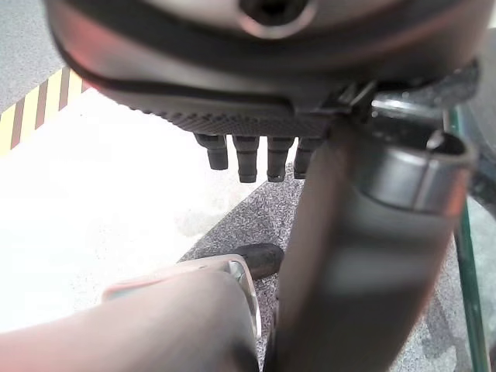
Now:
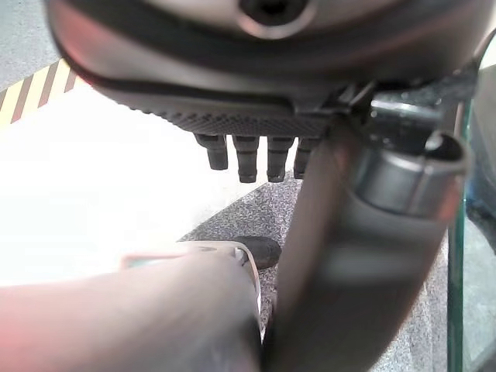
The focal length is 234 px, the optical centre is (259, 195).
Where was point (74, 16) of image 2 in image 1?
on the gripper
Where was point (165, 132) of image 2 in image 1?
[146, 152]
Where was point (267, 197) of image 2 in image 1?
[262, 201]
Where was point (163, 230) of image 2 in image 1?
[161, 254]
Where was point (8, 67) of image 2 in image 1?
out of view
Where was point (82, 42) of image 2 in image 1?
on the gripper
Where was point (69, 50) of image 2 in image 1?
on the gripper
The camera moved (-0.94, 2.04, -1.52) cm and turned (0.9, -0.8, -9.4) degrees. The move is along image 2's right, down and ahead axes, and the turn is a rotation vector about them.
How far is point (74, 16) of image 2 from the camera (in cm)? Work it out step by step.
Same point in image 1: it moves with the camera, so can't triangulate
Estimated depth ≈ 4.9 cm
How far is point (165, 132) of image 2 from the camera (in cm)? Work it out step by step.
Same point in image 1: (146, 152)
Lens distortion: small
Corrected for the turn = (146, 152) rotated by (-0.9, 0.8, 9.4) degrees = (158, 139)
Shift in x = 158 - 165 = -7 px, too small to triangulate
Estimated depth ≈ 56.8 cm
